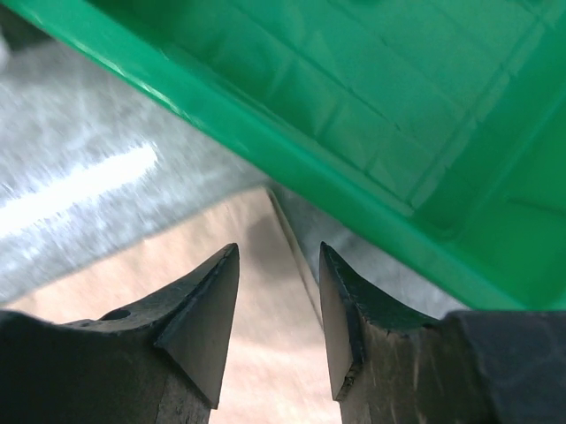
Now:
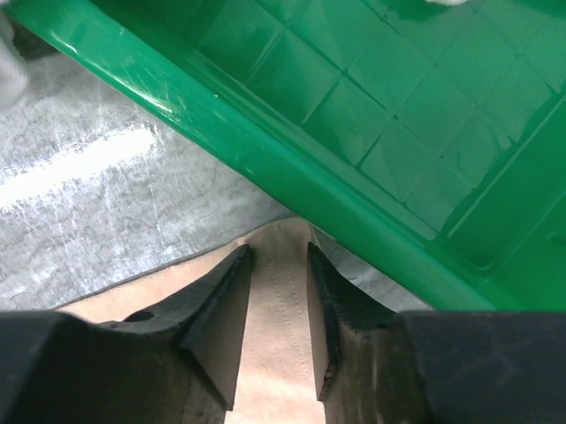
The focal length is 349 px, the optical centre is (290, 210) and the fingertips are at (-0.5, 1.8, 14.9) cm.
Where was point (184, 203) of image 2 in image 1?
[160, 179]
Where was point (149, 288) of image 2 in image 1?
[126, 262]
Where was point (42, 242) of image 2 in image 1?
[31, 221]
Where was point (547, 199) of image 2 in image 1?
[503, 165]
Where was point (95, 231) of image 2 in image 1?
[81, 210]
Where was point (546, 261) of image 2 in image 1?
[502, 219]
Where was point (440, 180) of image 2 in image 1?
[400, 151]
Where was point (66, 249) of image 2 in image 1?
[54, 227]
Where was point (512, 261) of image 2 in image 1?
[473, 223]
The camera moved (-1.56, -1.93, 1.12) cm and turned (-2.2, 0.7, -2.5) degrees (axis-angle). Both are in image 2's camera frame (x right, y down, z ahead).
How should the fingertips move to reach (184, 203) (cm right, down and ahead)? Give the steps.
Match in image 1: (160, 179)
Lens distortion: small
Without the rotation = (160, 179) rotated by (2.2, -0.7, 2.5) degrees = (156, 159)
Shift in y = 159 - 203 = -44 px
Pixels from centre = 159 - 210 = -51 px
Depth = (focal length * move down - pixels from centre * move ahead) / shift = (349 * (-1.93) - (-51) * 1.12) / (-44) = (-673.57 - (-57.12)) / (-44) = -616.45 / (-44) = 14.0 cm
Right of the camera = (x - centre x) * depth / focal length = (184 - 290) * 14.0 / 349 = -4.3 cm
Down from the camera = (y - centre y) * depth / focal length = (203 - 210) * 14.0 / 349 = -0.3 cm
From the fingertips = (right, down, depth) - fingertips = (-4.3, -0.3, 14.0) - (-0.5, 1.8, 14.9) = (-3.8, -2.1, -0.9) cm
If I closed now, would that point be between the fingertips? no
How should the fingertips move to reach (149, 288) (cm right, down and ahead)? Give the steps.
Match in image 1: (126, 262)
Lens distortion: small
Without the rotation = (126, 262) rotated by (2.2, -0.7, 2.5) degrees = (120, 241)
Shift in y = 241 - 288 = -47 px
Pixels from centre = 241 - 210 = 31 px
Depth = (focal length * move down - pixels from centre * move ahead) / shift = (349 * (-1.93) - 31 * 1.12) / (-47) = (-673.57 - 34.72) / (-47) = -708.29 / (-47) = 15.1 cm
Right of the camera = (x - centre x) * depth / focal length = (149 - 290) * 15.1 / 349 = -6.1 cm
Down from the camera = (y - centre y) * depth / focal length = (288 - 210) * 15.1 / 349 = 3.4 cm
From the fingertips = (right, down, depth) - fingertips = (-6.1, 3.4, 15.1) - (-0.5, 1.8, 14.9) = (-5.6, 1.6, 0.2) cm
If I closed now, would that point be between the fingertips? no
